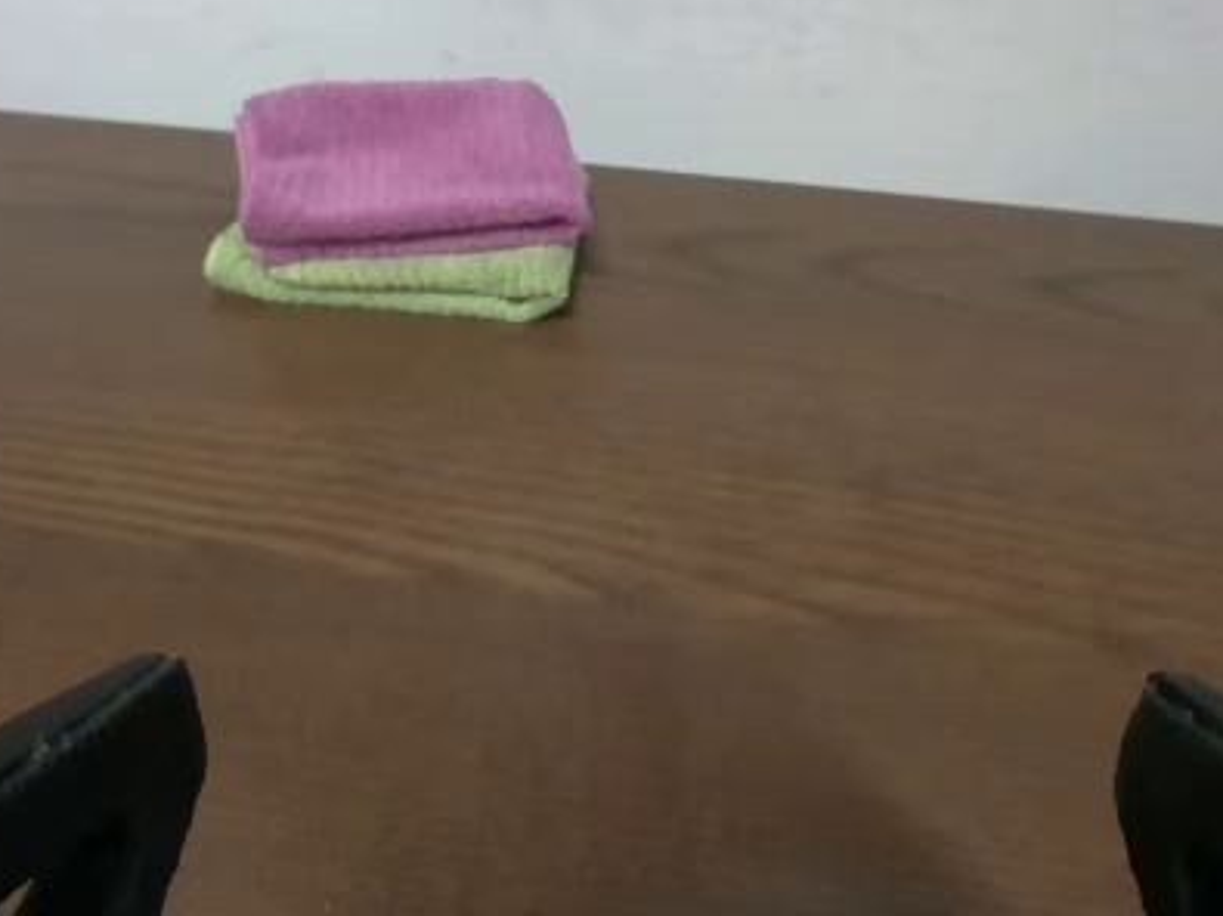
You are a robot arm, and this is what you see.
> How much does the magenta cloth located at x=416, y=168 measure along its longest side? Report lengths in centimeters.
15.1 centimeters
